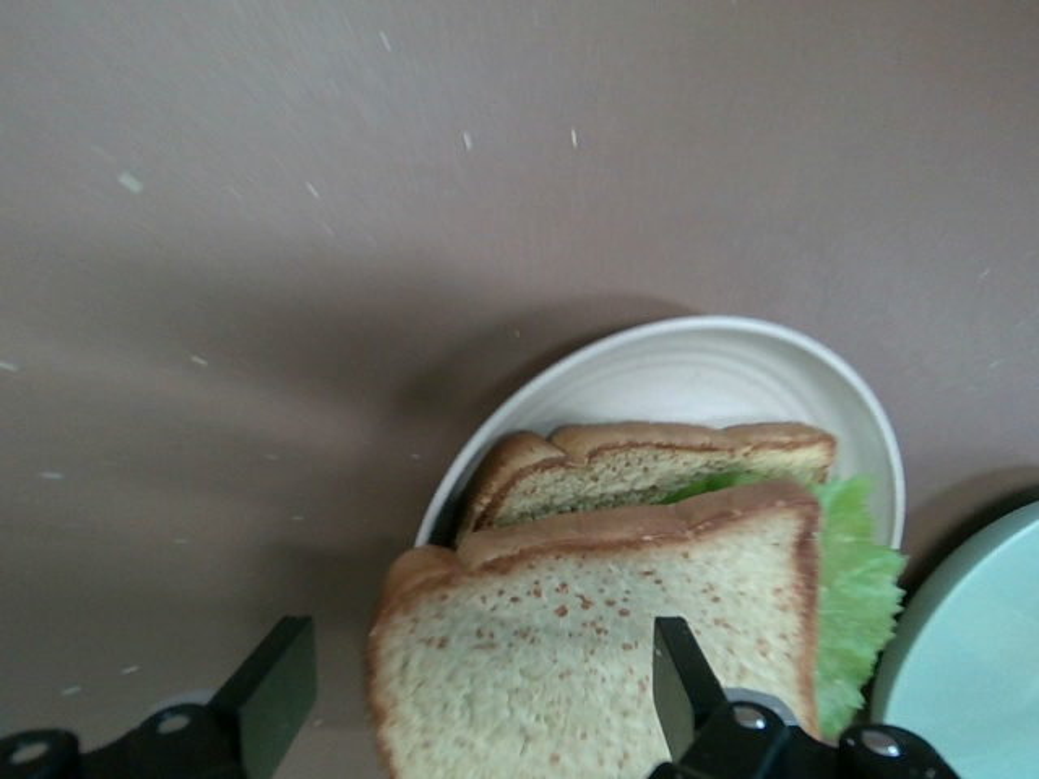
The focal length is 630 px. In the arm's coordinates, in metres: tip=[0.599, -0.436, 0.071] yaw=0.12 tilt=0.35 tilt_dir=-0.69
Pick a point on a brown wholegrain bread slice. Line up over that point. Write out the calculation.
Brown wholegrain bread slice: at (510, 641)
Spot straight below the gripper: (468, 574)
Offset right in the picture: about 0.011 m
Offset up in the picture: about -0.023 m
Picture right, in the arm's axes = (cos(yaw), sin(yaw)) = (cos(0.12), sin(0.12)) = (0.993, 0.120)
Picture up, in the arm's axes = (-sin(yaw), cos(yaw)) = (-0.120, 0.993)
Move = offset right * picture right + offset up * picture up = 0.011 * (0.993, 0.120) + (-0.023) * (-0.120, 0.993) = (0.014, -0.022) m
Target = tip + move = (0.599, -0.436) + (0.014, -0.022) = (0.613, -0.458) m
Length of the move = sqrt(0.014^2 + (-0.022)^2) = 0.026 m
Lined up before the move (within 0.02 m)? 0.026 >= 0.02, so no
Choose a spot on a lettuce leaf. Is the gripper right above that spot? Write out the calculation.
Lettuce leaf: at (861, 596)
Spot straight below the gripper: (468, 574)
Offset right in the picture: about 0.153 m
Offset up in the picture: about -0.044 m
Picture right, in the arm's axes = (cos(yaw), sin(yaw)) = (cos(0.12), sin(0.12)) = (0.993, 0.120)
Picture up, in the arm's axes = (-sin(yaw), cos(yaw)) = (-0.120, 0.993)
Move = offset right * picture right + offset up * picture up = 0.153 * (0.993, 0.120) + (-0.044) * (-0.120, 0.993) = (0.157, -0.025) m
Target = tip + move = (0.599, -0.436) + (0.157, -0.025) = (0.756, -0.461) m
Length of the move = sqrt(0.157^2 + (-0.025)^2) = 0.159 m
Lined up (within 0.02 m)? 0.159 >= 0.02, so no
